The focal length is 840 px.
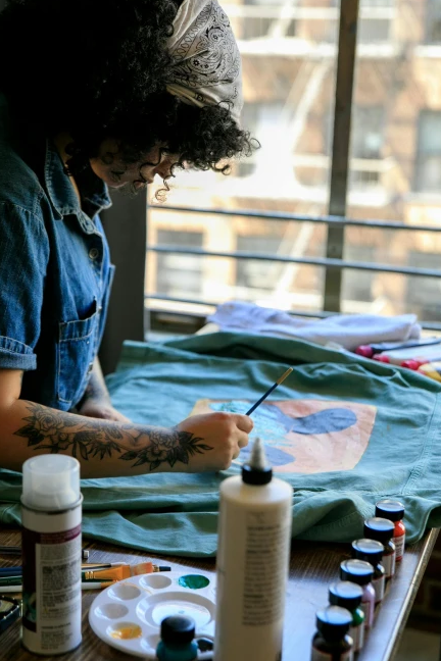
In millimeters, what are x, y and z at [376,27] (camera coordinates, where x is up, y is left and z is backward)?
(1330, -682, -3658)

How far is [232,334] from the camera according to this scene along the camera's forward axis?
197 centimetres

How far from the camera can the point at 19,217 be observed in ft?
3.73

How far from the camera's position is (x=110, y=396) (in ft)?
5.89

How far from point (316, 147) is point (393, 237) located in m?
0.74

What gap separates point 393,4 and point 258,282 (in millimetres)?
1673

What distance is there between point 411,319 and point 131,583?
1290 mm

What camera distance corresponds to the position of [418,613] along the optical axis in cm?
255

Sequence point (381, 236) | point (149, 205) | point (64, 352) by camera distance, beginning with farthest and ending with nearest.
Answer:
point (381, 236) > point (149, 205) > point (64, 352)

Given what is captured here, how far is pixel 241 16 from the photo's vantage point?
12.3 feet

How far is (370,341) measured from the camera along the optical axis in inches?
79.7

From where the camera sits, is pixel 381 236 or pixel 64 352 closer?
pixel 64 352

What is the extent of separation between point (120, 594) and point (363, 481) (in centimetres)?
44

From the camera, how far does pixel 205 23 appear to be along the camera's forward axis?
4.10ft

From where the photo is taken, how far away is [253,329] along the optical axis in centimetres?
208

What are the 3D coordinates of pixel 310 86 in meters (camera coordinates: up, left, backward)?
(1.12, -0.42, -3.85)

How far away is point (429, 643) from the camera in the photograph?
2.49 m

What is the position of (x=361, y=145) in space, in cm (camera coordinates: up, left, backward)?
(82, -63, -373)

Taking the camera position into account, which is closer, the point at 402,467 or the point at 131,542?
the point at 131,542

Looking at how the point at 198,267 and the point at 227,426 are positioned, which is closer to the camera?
the point at 227,426

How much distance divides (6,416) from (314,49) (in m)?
2.75

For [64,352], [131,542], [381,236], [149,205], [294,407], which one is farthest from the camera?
[381,236]

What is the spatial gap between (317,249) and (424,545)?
4026mm
